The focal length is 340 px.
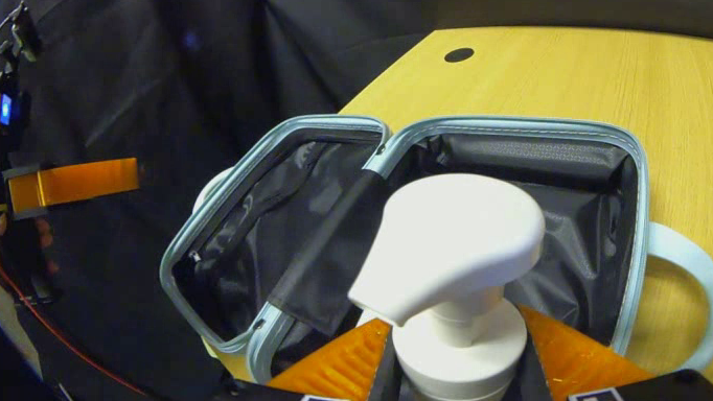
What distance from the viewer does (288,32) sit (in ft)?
2.560

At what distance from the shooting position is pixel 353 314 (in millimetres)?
243

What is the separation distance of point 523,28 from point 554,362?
66.6cm

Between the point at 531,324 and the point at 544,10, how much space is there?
0.598 metres

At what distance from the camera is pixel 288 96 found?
909 mm

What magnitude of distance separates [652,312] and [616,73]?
0.376 metres

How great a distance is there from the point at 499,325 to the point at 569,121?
21.6 centimetres

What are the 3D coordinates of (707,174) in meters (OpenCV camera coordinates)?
(0.325, -0.018, 0.185)

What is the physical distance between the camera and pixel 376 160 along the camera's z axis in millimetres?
315

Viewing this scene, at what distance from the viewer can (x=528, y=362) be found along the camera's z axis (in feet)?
0.304

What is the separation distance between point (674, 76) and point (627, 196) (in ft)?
1.000

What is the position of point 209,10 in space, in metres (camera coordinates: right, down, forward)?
(-0.391, -0.471, 0.616)

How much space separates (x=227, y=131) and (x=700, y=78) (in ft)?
3.290

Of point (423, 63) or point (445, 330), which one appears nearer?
point (445, 330)

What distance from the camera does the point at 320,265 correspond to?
25.4cm

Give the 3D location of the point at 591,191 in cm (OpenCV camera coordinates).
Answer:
(19.5, -0.5, 23.2)

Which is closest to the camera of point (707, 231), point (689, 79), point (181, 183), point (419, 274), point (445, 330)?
point (419, 274)

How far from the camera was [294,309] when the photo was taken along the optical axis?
24.0cm

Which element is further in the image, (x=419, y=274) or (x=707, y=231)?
(x=707, y=231)

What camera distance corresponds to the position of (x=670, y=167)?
217mm

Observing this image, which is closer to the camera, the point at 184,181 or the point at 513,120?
the point at 513,120

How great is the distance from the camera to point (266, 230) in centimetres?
37.1

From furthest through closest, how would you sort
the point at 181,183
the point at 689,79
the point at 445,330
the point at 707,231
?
the point at 181,183, the point at 689,79, the point at 707,231, the point at 445,330
